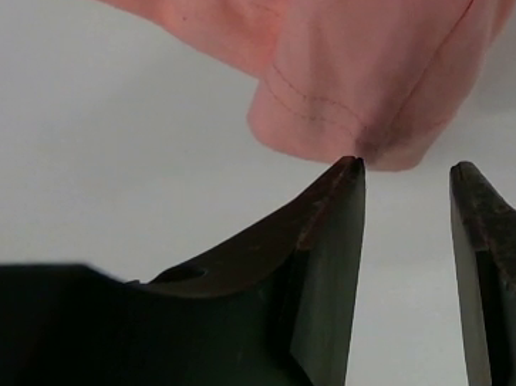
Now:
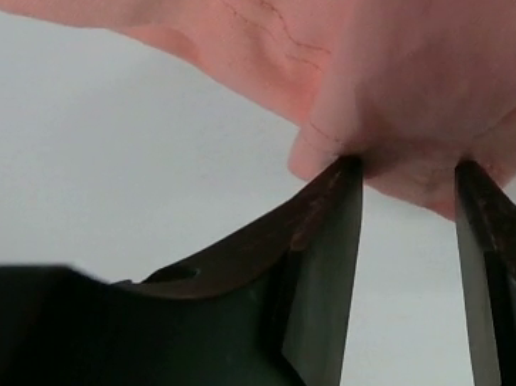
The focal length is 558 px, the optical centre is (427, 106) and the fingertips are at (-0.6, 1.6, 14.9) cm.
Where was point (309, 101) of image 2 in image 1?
[269, 50]
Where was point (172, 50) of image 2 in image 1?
[137, 10]
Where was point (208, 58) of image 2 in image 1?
[172, 13]
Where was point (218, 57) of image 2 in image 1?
[182, 10]
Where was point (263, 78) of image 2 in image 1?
[226, 28]
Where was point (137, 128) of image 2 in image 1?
[120, 106]
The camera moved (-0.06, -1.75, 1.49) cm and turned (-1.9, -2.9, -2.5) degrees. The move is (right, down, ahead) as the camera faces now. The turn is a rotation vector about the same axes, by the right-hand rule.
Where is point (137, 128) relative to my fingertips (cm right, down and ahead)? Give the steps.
Same point in image 1: (120, 106)
Lens distortion: small
With the camera's turn undone = (120, 106) rotated by (1.9, 2.9, 2.5) degrees = (156, 75)
Disparity in y = 75 - 128 = -53 px
Pixels from centre = 75 - 106 = -31 px
Depth = (focal length * move down - pixels from centre * move ahead) / disparity = (558 * (-1.75) - (-31) * 1.49) / (-53) = (-976.5 - (-46.19)) / (-53) = -930.31 / (-53) = 17.6 cm
Right of the camera = (x - centre x) * depth / focal length = (137 - 427) * 17.6 / 558 = -9.1 cm
Down from the camera = (y - centre y) * depth / focal length = (128 - 106) * 17.6 / 558 = 0.7 cm
From the fingertips = (right, down, depth) - fingertips = (-9.1, 0.7, 17.6) - (-0.6, 1.6, 14.9) = (-8.5, -0.9, 2.7) cm
Between the fingers? no
